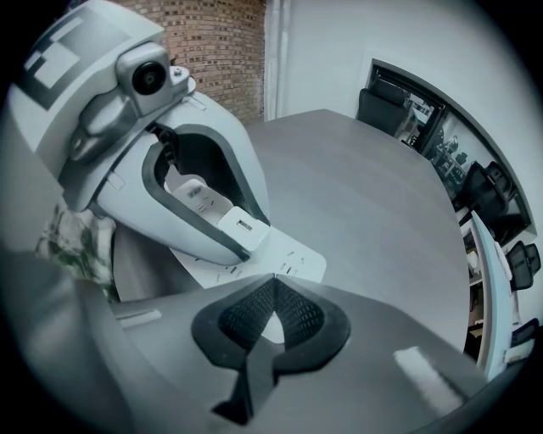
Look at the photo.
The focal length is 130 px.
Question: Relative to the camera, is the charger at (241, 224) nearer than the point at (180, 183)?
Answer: yes

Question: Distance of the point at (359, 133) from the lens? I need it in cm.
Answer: approximately 41.4 cm

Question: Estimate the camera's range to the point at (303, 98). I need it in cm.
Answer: approximately 116.5 cm

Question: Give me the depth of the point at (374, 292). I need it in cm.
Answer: approximately 10.8 cm

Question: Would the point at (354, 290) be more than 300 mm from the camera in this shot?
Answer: no

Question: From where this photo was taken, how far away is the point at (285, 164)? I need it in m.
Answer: approximately 0.231 m

